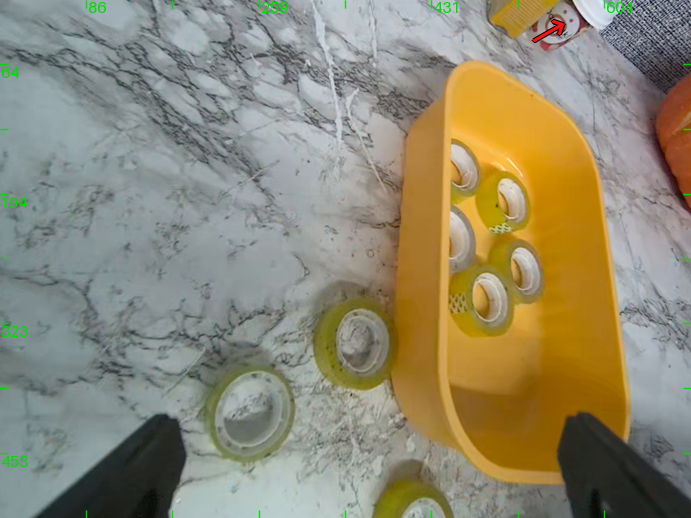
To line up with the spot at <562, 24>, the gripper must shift right.
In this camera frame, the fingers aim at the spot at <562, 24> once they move up.
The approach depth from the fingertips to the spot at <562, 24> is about 39 centimeters.
